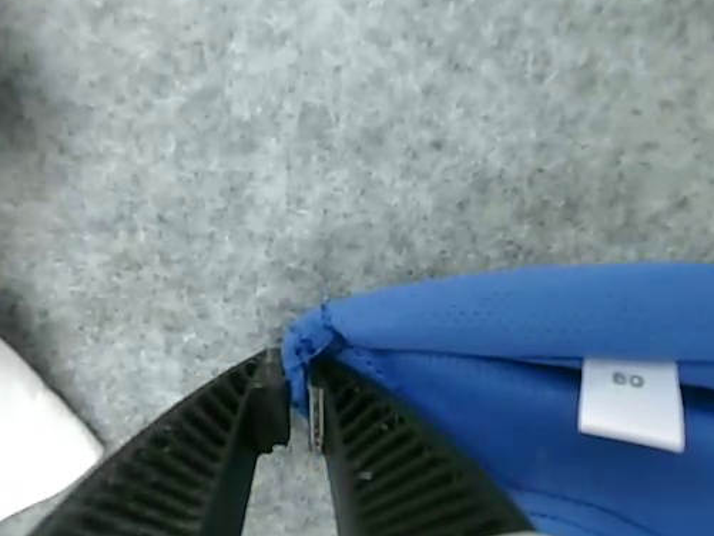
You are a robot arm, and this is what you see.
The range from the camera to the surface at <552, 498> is 4.9 in.
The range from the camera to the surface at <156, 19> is 4.4 in.
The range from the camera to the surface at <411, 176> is 4.7 in.
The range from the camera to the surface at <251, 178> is 4.6 in.
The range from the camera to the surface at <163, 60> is 4.5 in.
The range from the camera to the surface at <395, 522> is 3.3 in.
